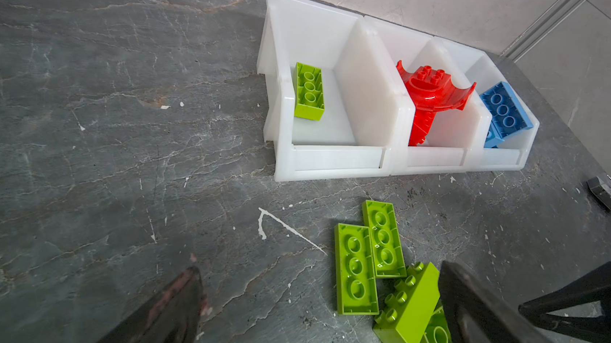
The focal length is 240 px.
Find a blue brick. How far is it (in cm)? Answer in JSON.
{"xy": [510, 118], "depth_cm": 31.6}
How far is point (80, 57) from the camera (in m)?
0.223
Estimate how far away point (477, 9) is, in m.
0.598
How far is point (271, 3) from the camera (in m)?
0.243
